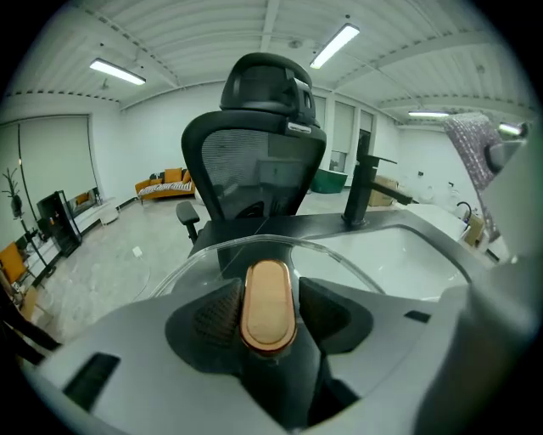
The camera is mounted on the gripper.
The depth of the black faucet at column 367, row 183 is 25.9 centimeters.
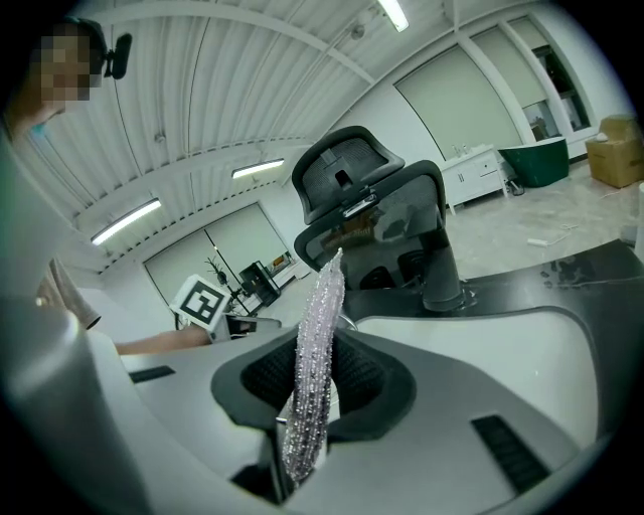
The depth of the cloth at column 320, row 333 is 8.8 centimeters.
